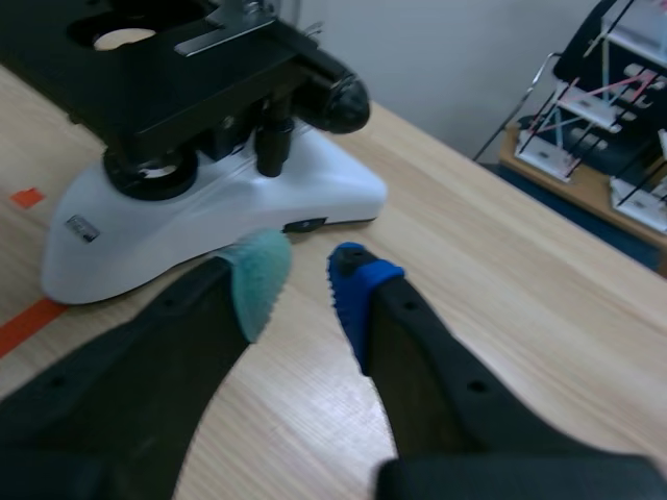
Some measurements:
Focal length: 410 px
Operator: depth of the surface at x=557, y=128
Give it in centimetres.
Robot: 111.5 cm
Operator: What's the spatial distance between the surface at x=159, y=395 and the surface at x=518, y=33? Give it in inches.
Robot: 55.5 in
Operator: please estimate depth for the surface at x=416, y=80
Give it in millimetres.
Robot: 1303 mm
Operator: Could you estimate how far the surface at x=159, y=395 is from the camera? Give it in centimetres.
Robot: 7.9 cm
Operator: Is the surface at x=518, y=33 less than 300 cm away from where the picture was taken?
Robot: yep
